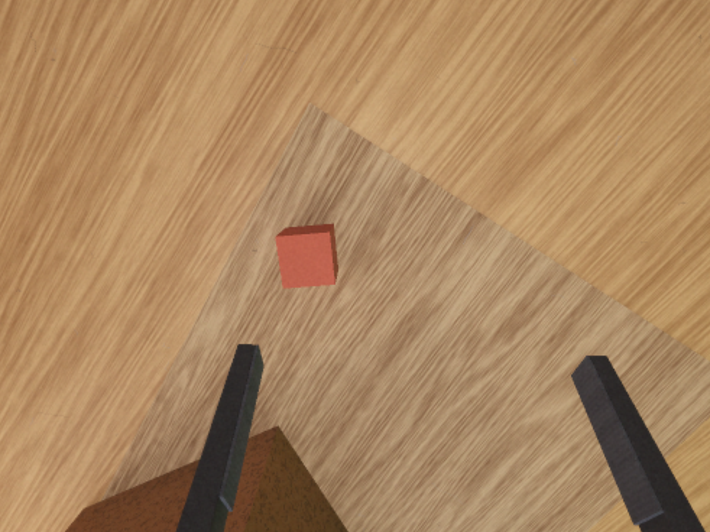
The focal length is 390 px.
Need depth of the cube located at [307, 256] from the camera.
18.5 centimetres
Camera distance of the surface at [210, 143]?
19.8 centimetres
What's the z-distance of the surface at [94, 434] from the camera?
24.6 centimetres
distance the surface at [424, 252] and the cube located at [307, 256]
6.5 centimetres
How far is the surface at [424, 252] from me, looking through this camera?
20.9 centimetres
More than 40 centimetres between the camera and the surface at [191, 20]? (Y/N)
N
